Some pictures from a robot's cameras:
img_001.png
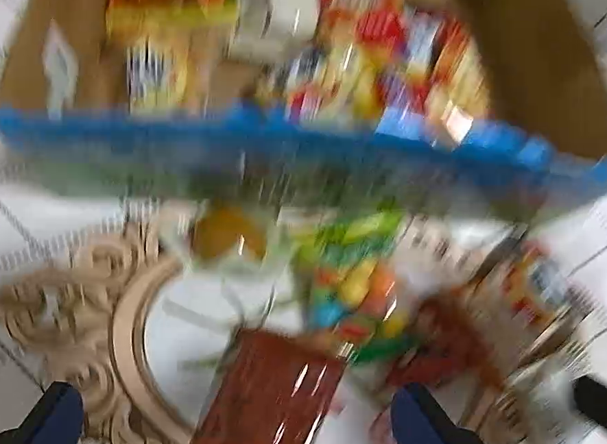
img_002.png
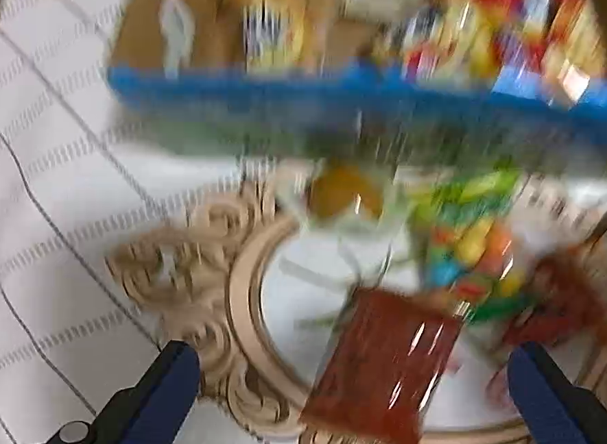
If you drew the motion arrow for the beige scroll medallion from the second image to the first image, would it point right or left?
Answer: left
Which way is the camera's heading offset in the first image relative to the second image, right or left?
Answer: right
